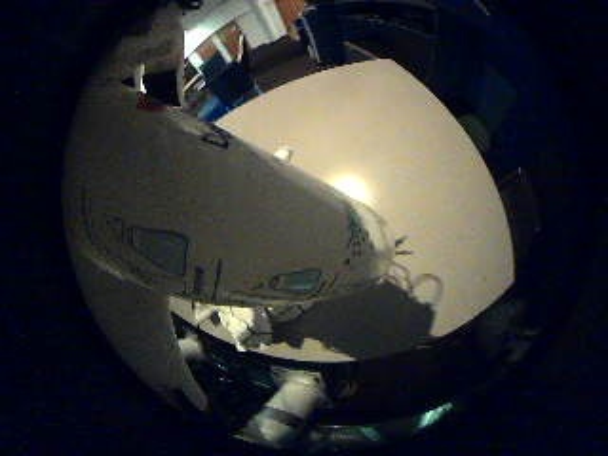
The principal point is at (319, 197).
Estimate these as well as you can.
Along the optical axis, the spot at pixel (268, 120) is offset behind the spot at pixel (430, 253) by 23 centimeters.
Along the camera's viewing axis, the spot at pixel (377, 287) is 19 centimeters out.
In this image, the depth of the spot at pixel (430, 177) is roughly 23 centimeters.
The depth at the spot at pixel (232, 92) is 122 centimeters.
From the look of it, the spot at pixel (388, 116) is 31 centimeters from the camera.
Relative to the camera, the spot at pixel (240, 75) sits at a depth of 113 centimeters.
